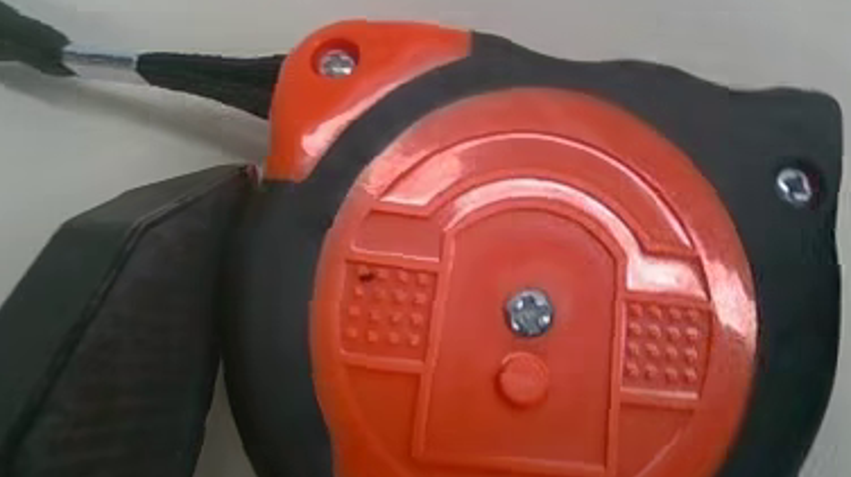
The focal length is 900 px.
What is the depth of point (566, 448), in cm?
7.7
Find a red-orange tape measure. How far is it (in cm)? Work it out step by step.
Pixel: (526, 356)
Endpoints: (237, 288), (828, 391)
Size in the image = sqrt((828 - 237)^2 + (391 - 288)^2) = 600 px
True size ≈ 5.6 cm
Distance = focal length * true size / size in the image = 900 * 5.6 / 600 = 8.4 cm
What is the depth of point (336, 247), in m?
0.081
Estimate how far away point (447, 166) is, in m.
0.083
